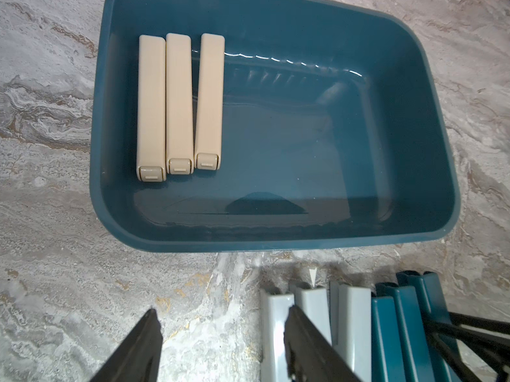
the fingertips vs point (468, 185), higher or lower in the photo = Lower
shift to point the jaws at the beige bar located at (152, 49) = Left 7.3 centimetres, then up 10.9 centimetres
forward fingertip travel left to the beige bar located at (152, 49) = 19.7 centimetres
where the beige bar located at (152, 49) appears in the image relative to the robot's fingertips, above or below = Above
